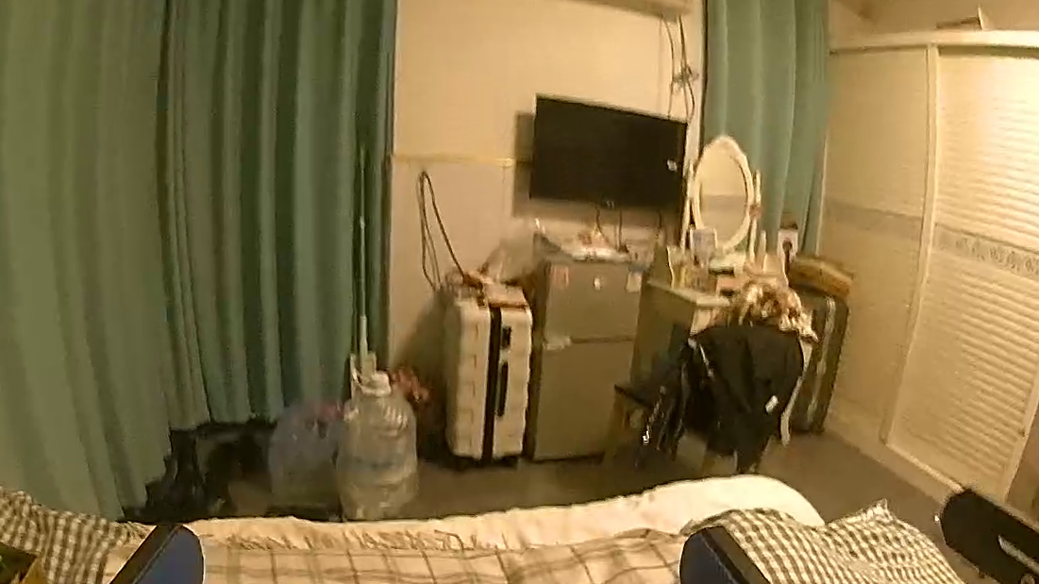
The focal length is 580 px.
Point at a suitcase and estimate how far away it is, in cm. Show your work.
Position in the image: (486, 337)
Edges: (446, 376), (529, 379)
Apparent span = √((529 - 446)² + (379 - 376)²) = 83 px
Real span ≈ 30.4 cm
Distance from the camera = focal length · real span / apparent span = 580 · 30.4 / 83 = 212.4 cm
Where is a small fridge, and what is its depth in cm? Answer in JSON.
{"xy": [585, 303], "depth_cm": 211.4}
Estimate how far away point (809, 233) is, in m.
2.56
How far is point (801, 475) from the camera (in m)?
2.12
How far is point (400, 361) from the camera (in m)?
2.49
